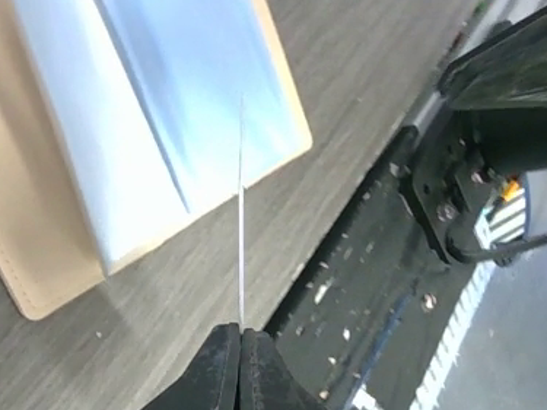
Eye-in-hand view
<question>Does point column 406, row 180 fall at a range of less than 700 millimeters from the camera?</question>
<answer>yes</answer>
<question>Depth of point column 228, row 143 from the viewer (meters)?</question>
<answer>0.255 meters</answer>
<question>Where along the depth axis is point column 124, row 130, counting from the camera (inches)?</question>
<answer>8.6 inches</answer>
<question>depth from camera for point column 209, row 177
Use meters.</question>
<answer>0.247 meters</answer>
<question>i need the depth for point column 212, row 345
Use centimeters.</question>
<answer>12.4 centimeters</answer>
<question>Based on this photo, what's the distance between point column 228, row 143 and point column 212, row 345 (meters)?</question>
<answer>0.141 meters</answer>
